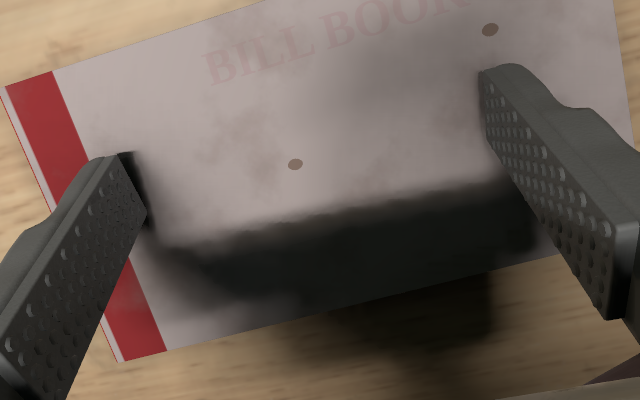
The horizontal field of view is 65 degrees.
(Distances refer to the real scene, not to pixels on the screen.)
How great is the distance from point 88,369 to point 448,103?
16.6 centimetres

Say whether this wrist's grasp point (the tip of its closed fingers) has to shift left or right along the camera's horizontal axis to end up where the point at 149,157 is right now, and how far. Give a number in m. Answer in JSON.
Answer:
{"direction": "left", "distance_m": 0.048}

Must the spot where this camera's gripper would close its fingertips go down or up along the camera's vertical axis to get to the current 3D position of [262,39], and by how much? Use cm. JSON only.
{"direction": "up", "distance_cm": 3.1}

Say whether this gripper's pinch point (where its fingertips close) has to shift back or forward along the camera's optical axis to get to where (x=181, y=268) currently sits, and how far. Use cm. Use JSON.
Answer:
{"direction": "forward", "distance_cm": 1.9}

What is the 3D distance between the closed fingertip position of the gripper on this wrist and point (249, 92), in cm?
2.3

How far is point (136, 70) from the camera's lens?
0.149m

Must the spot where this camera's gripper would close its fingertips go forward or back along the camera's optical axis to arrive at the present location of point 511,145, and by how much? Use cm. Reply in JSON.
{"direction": "back", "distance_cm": 2.6}

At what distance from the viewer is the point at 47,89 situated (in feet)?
0.498

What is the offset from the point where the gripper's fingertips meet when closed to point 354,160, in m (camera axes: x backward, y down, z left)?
(-0.007, 0.003, -0.016)

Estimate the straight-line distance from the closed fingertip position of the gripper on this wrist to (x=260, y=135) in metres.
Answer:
0.015

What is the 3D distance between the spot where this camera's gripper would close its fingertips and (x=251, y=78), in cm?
2.6

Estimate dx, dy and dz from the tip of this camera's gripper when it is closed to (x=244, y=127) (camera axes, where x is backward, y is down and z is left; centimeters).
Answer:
(-0.6, -0.7, 1.8)

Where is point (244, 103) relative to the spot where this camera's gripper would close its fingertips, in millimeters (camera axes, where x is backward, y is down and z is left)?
(-4, -14, 17)

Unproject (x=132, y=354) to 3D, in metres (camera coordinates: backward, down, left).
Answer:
(-0.174, 0.054, 0.065)

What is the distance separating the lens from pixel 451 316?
0.595 ft

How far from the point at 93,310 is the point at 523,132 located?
0.106m

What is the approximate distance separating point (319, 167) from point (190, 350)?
91 millimetres

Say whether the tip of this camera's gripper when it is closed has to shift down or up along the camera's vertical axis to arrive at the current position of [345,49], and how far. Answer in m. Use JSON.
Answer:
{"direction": "up", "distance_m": 0.028}

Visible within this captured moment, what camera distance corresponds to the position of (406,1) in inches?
5.52

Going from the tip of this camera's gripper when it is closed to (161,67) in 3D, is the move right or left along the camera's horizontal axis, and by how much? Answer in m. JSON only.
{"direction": "left", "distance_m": 0.042}
